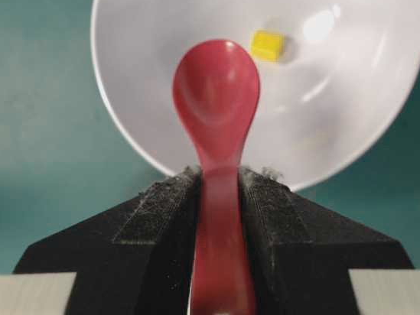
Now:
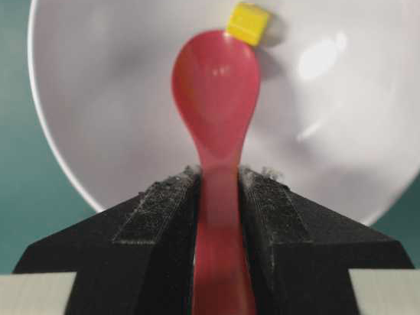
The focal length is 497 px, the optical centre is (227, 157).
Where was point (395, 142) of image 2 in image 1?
[404, 74]
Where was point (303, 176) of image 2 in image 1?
[327, 117]
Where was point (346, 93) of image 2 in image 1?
[365, 47]
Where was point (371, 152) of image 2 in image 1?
[384, 87]
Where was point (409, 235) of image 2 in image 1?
out of view
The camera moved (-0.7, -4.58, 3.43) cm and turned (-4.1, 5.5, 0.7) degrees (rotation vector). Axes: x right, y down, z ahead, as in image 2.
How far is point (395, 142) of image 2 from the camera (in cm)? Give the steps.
Same point in image 1: (404, 74)
Lens distortion: small
With the camera's turn undone = (404, 74) rotated by (4.1, -5.5, -0.7) degrees = (353, 38)
Disparity in y = 38 - 142 = -104 px
Pixels from centre = 38 - 157 = -119 px
Depth = (focal length * move down - pixels from centre * move ahead) / disparity = (497 * (-4.58) - (-119) * 3.43) / (-104) = (-2276.26 - (-408.17)) / (-104) = -1868.09 / (-104) = 18.0 cm
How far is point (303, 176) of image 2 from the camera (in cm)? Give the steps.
Same point in image 1: (327, 117)
Lens distortion: small
With the camera's turn undone = (327, 117) rotated by (4.1, -5.5, -0.7) degrees = (278, 81)
Disparity in y = 81 - 176 = -95 px
Pixels from centre = 81 - 157 = -76 px
Depth = (focal length * move down - pixels from centre * move ahead) / disparity = (497 * (-4.58) - (-76) * 3.43) / (-95) = (-2276.26 - (-260.68)) / (-95) = -2015.58 / (-95) = 21.2 cm
